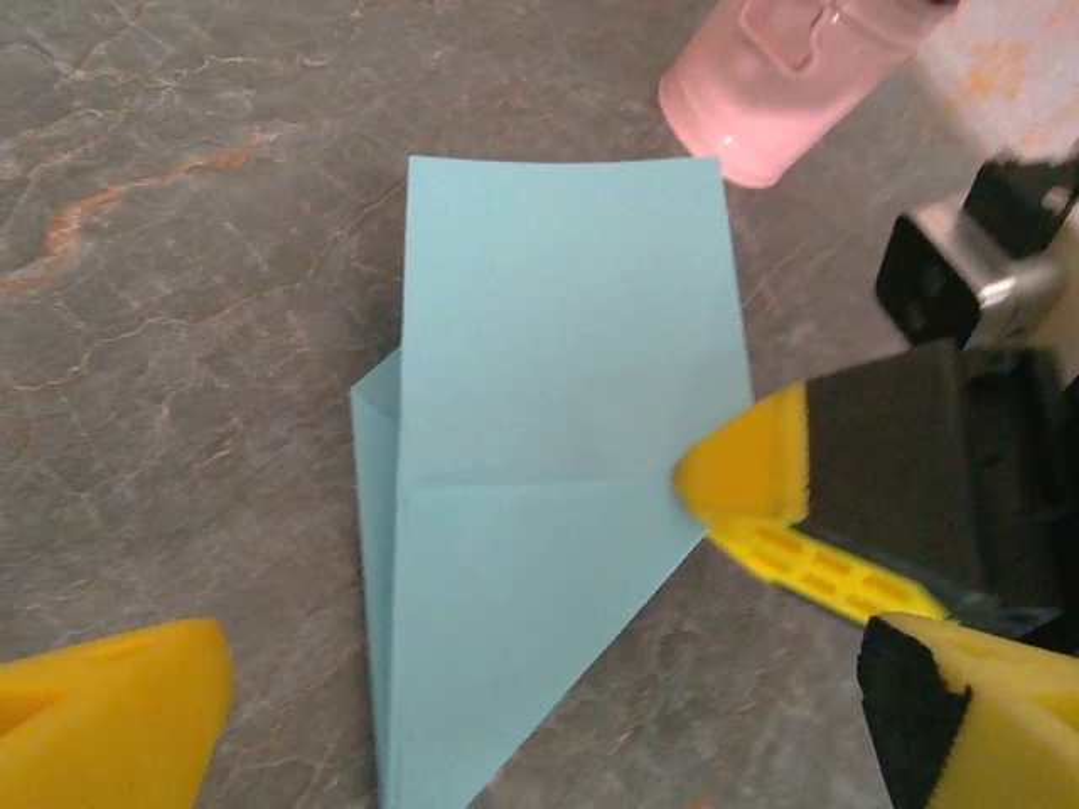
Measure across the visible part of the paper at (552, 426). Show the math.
Actual size ≈ 16.8 cm
Opposite edges: (552, 166), (552, 707)
Size in pixels = 707 − 166 = 541 px
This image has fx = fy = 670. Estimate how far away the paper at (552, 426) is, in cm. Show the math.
Distance = focal length × actual size ÷ size in pixels = 670 × 16.8 ÷ 541 = 20.8 cm
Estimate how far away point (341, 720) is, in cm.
17.2
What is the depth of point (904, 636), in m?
0.082
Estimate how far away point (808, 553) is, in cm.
14.7
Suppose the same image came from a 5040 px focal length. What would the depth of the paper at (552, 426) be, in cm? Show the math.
Distance = focal length × actual size ÷ size in pixels = 5040 × 16.8 ÷ 541 = 156.5 cm
